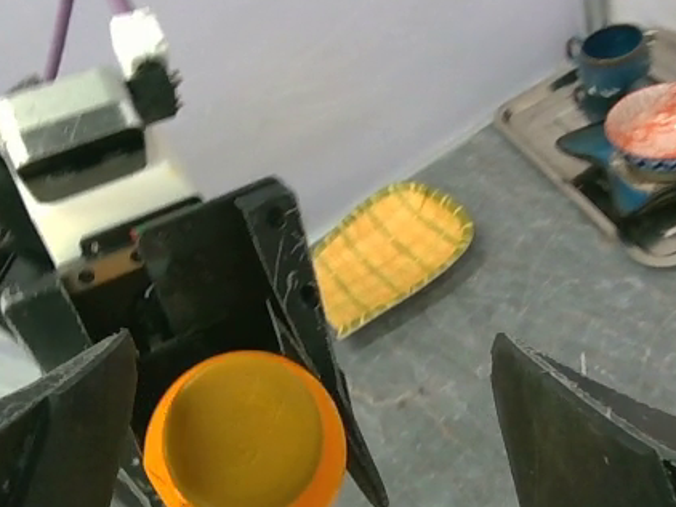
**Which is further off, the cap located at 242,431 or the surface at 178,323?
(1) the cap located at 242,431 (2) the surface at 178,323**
(2)

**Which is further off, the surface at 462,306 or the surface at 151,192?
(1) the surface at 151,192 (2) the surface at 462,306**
(2)

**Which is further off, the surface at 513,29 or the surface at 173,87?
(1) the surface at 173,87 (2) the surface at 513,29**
(2)

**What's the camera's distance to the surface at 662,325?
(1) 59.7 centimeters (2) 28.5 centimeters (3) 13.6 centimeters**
(1)

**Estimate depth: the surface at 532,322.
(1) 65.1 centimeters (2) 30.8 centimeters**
(1)

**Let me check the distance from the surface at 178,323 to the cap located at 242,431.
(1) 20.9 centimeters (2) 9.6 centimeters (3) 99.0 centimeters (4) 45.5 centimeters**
(2)

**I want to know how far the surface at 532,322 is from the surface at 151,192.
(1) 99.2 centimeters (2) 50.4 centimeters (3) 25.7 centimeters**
(2)

